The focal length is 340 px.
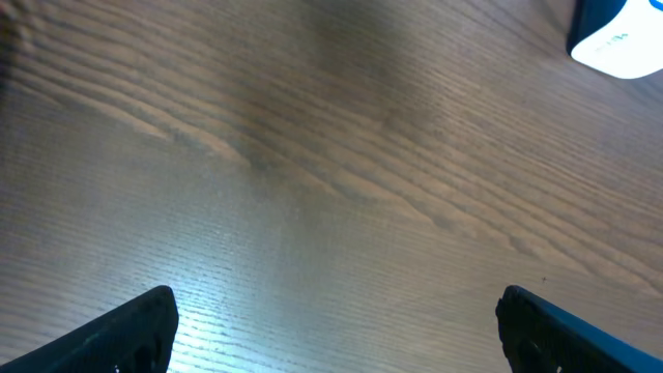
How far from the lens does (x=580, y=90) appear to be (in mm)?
332

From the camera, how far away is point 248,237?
0.846ft

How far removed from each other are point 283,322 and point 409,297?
0.107 metres

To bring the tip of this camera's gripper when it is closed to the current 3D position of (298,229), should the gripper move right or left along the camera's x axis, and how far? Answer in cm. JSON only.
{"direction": "left", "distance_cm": 2.7}

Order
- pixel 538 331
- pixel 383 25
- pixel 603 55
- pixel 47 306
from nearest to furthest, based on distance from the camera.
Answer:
pixel 538 331
pixel 47 306
pixel 383 25
pixel 603 55

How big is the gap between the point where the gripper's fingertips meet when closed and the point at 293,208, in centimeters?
17.4

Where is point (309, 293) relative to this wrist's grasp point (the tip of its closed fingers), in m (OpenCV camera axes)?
(-0.019, 0.051, 0.172)

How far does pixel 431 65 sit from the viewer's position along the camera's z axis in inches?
11.63

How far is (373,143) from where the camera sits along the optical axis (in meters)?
0.282

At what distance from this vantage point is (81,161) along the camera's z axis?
0.233 m

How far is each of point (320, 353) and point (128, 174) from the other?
0.199m

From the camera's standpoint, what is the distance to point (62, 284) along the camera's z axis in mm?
229

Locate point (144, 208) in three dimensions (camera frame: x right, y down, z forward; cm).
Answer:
(-13.7, 1.5, 24.2)

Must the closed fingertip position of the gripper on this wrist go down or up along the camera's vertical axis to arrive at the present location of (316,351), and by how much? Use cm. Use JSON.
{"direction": "down", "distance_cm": 9.8}

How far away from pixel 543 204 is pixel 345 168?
198 mm

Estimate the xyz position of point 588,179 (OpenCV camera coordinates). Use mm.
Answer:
(253, -8, 332)

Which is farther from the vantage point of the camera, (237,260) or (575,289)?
(575,289)

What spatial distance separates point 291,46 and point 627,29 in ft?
0.926

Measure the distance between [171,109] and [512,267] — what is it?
1.051 ft

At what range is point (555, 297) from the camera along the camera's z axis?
0.320m

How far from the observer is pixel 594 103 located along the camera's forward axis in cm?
33.5

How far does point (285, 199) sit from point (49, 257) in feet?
0.544

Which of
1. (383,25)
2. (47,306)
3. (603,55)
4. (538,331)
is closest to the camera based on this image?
(538,331)

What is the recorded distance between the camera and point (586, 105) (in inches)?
13.10

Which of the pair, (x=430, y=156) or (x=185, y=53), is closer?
(x=185, y=53)

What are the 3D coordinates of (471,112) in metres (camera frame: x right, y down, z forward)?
(0.124, -0.068, 0.303)

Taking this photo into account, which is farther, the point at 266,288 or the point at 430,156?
the point at 430,156
